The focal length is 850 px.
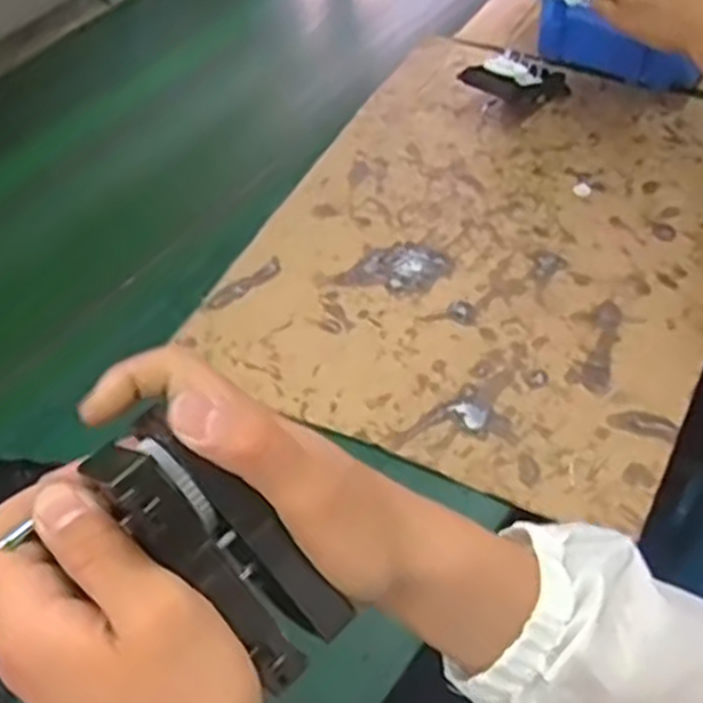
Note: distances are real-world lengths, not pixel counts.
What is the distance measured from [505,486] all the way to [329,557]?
29.5cm

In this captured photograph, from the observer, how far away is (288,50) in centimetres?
143.5

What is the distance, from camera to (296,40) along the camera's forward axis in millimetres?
1444

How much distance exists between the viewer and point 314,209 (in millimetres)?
771

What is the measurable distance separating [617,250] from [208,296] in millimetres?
344

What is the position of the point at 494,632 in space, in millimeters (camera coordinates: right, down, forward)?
(58, 113, 339)

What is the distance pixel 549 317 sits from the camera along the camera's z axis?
26.46 inches

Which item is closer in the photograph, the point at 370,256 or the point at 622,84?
the point at 370,256

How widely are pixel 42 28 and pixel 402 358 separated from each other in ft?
2.29

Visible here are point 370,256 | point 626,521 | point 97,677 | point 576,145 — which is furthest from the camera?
point 576,145

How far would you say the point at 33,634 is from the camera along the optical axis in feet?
0.89

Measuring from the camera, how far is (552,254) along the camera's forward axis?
718 millimetres

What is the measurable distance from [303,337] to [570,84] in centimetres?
43.7

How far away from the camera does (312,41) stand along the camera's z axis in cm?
148.5

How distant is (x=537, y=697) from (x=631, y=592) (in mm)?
62

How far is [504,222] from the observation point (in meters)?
0.75

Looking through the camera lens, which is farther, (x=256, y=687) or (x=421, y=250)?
(x=421, y=250)

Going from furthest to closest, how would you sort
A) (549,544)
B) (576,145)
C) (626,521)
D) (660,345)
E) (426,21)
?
(426,21) > (576,145) > (660,345) > (626,521) > (549,544)

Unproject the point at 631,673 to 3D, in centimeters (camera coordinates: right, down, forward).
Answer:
(11.3, 13.0, 33.9)

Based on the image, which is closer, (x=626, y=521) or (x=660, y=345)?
(x=626, y=521)

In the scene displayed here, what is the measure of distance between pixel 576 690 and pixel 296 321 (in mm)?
406

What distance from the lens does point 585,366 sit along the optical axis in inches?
25.11

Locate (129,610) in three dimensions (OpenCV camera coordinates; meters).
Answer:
(-0.070, 0.082, 0.270)
